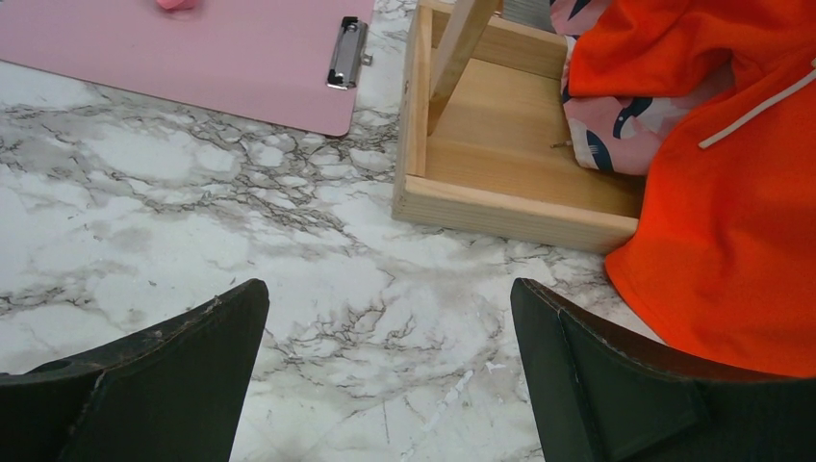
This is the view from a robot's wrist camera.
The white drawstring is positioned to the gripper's right.
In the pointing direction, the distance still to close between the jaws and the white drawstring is 22.4 centimetres.
